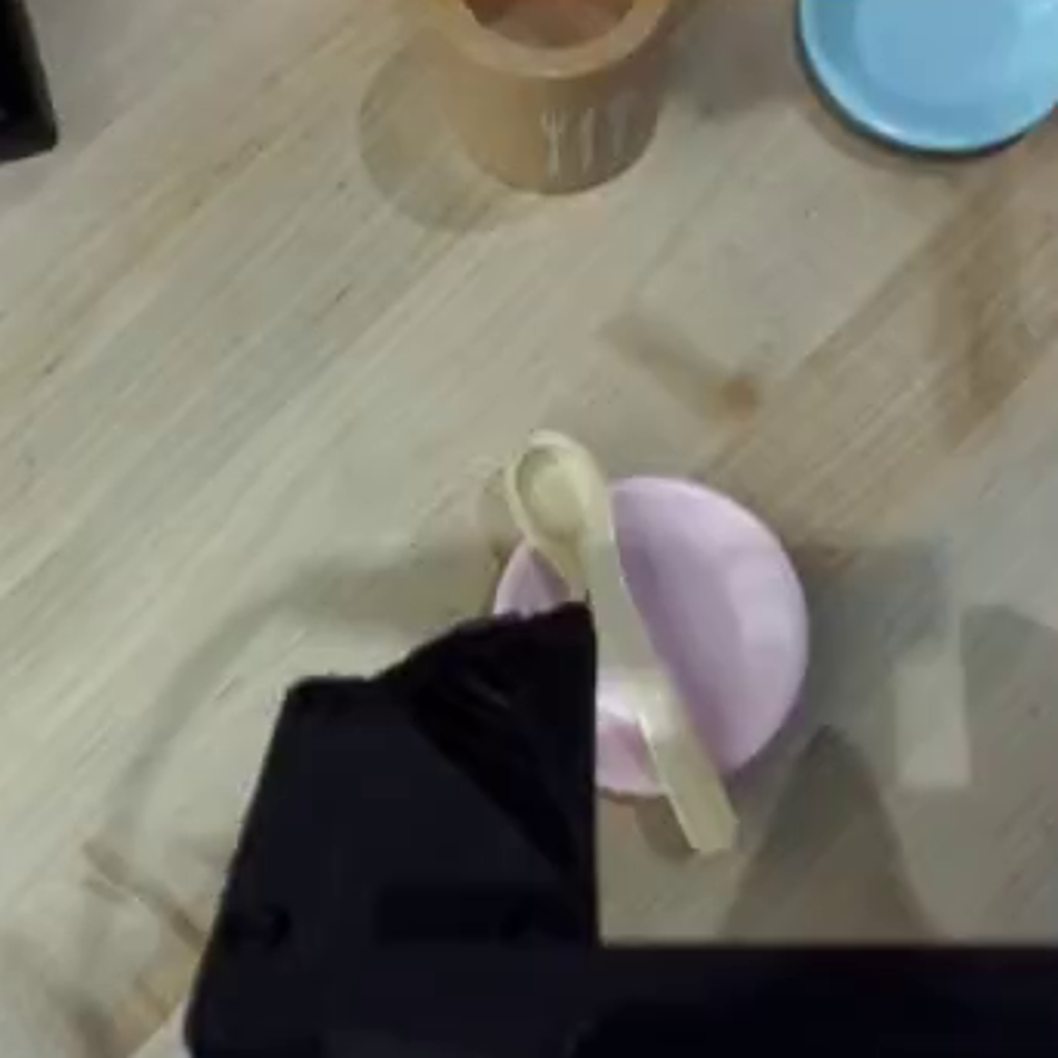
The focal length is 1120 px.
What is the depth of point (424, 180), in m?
0.310
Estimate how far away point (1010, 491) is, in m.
0.302
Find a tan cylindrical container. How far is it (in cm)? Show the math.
Location: (578, 94)
Edge pixels: (439, 89), (658, 89)
Size in pixels = 658 − 439 = 219 px
Real size ≈ 5.4 cm
Distance from the camera = focal length × real size ÷ size in pixels = 1120 × 5.4 ÷ 219 = 27.6 cm
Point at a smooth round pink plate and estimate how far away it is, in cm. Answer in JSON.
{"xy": [714, 584], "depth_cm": 29.0}
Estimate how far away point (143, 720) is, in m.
0.285
